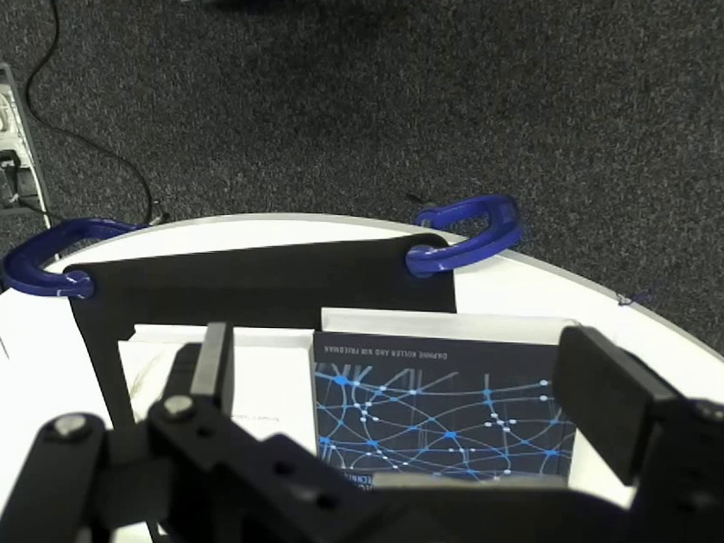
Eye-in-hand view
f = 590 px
[request] distance from camera to the dark blue book at 450,411?
[reply] ~50.3 cm
[request] distance from camera to the surface at 603,294?
[reply] ~49.8 cm
[request] distance from camera to the surface at 561,69?
[reply] ~112.1 cm
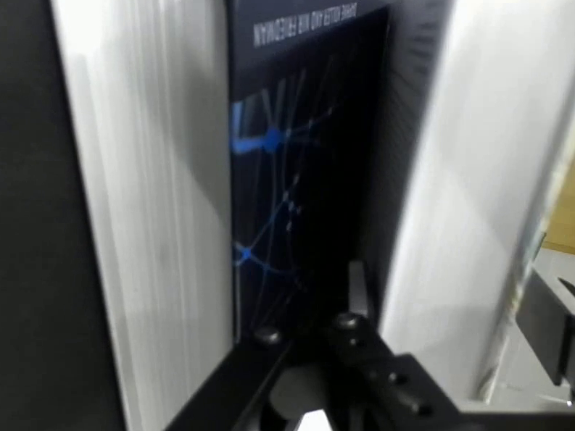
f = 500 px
[request] distance from camera to the white book at 486,149?
[reply] ~12.2 cm
[request] distance from camera to the surface at 129,22?
[reply] ~12.9 cm
[request] distance from camera to the surface at 141,264?
[reply] ~16.4 cm
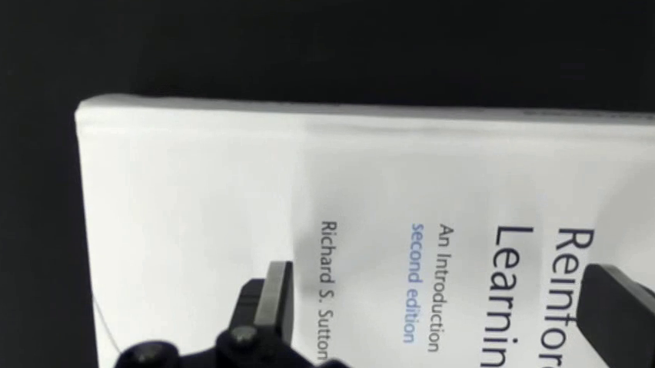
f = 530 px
[request] distance from camera to the surface at 358,218?
[reply] ~17.5 cm
[request] distance from camera to the cover at 193,178?
[reply] ~17.4 cm
[request] distance from camera to the surface at 66,214?
[reply] ~20.2 cm
